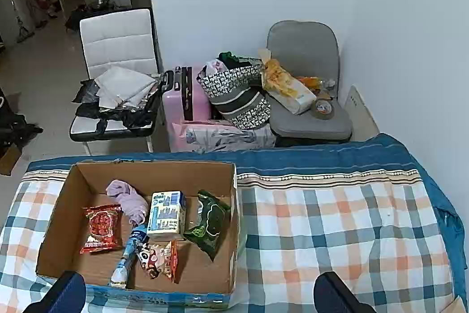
If air were blown at the blue-white tube from the photo's middle outward, which way would the blue-white tube be pushed, left or right?
Left

Which half, bottom or top, does the panda-print packet near (159, 258) occupy after the frame is given a three-quarter turn anticlockwise?
Top

Which vertical line of a 3x3 composition grid lies closer to the blue-white tube: left or right?
Left

Starting your eye at the green packet near (208, 224) in the image and moving it to the red snack packet near (101, 227), does your gaze move right or left?
Left

